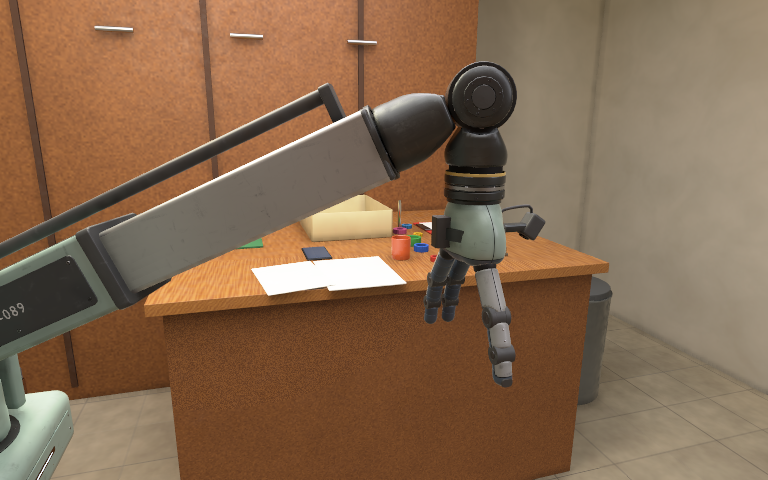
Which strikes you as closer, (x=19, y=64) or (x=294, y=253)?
(x=294, y=253)

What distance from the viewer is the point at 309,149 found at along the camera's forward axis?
0.446m

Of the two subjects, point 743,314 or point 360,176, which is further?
point 743,314

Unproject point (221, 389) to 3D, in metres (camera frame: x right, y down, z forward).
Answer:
(-0.530, 0.487, 1.573)

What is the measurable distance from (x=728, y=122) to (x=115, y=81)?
11.062 feet

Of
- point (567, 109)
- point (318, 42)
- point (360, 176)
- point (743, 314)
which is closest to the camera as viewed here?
point (360, 176)

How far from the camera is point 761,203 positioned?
2.690 meters

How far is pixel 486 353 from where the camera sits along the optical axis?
1.843m

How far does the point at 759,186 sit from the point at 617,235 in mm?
1114

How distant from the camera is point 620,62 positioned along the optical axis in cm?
360.2

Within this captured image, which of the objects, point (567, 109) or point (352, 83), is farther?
point (567, 109)

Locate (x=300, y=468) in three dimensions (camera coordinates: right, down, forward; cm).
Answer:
(-29.8, 81.7, 172.4)

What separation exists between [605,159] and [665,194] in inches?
24.99

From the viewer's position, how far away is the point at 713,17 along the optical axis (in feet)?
9.480

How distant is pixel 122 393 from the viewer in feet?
8.848

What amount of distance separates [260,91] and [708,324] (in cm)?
304.4

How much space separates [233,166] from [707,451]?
2.719 m

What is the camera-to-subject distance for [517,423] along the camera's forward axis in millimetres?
1967

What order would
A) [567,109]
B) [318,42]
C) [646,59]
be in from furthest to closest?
[567,109]
[646,59]
[318,42]

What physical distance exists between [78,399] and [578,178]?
3.819 metres

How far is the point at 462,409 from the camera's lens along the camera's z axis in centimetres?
187.1

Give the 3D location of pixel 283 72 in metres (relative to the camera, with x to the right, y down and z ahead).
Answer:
(-0.532, -0.887, 2.557)

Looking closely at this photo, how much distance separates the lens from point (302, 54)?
8.410 feet
